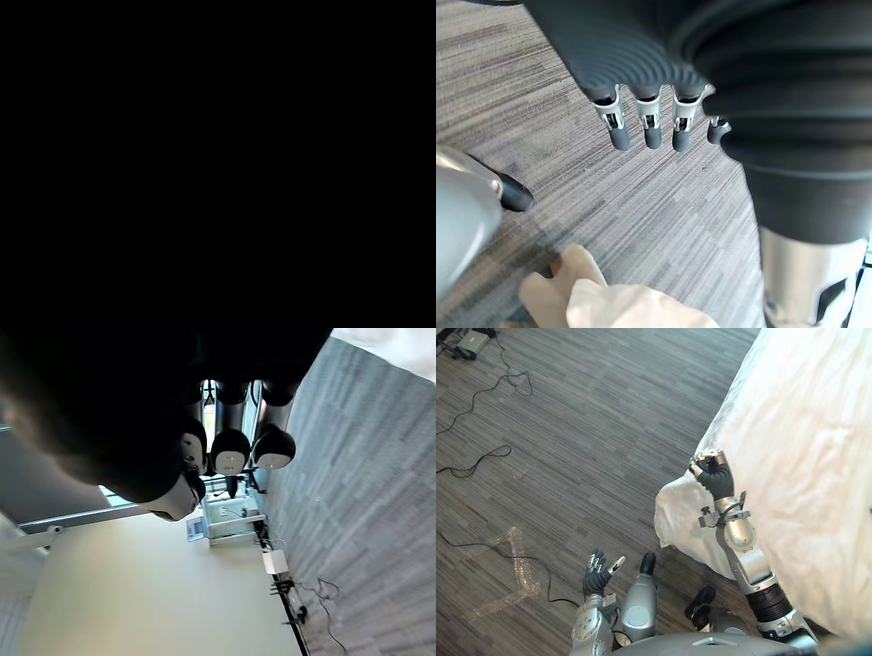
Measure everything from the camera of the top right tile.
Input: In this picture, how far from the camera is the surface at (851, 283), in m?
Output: 0.065
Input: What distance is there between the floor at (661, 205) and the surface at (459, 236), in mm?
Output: 545
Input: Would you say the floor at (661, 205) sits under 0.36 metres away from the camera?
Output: No
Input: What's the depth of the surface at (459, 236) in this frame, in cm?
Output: 19.7
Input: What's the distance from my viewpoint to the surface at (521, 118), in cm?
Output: 50.4
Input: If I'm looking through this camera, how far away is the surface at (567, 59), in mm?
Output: 77
